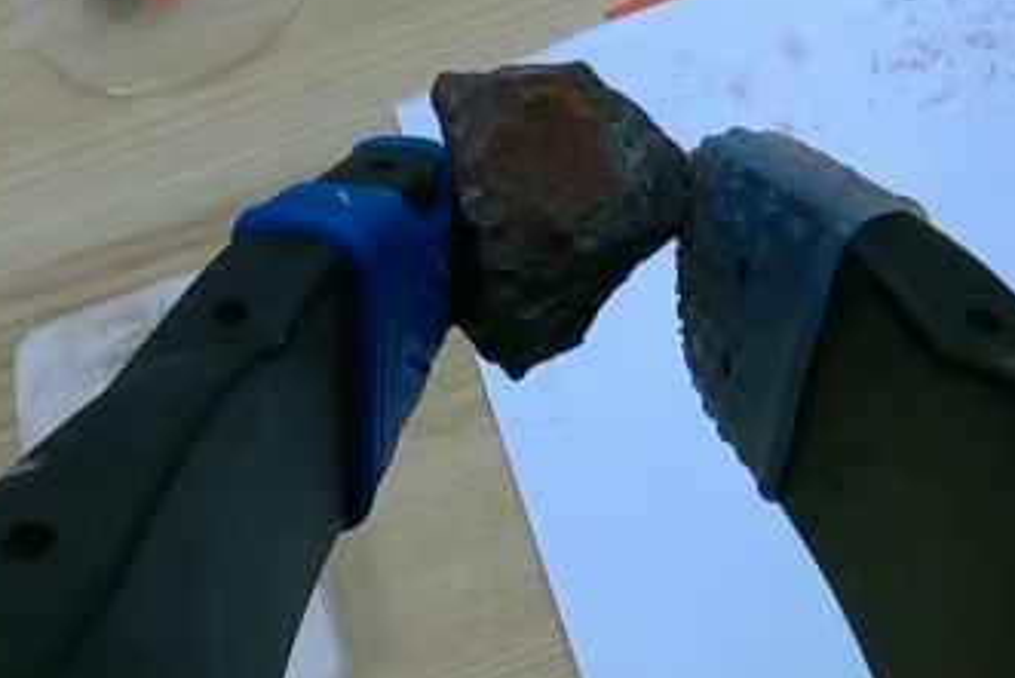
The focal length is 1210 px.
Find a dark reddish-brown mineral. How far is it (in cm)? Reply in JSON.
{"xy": [568, 179], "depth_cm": 12.4}
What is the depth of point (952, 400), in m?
0.095
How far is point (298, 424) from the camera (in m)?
0.104
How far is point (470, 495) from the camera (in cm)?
26.6
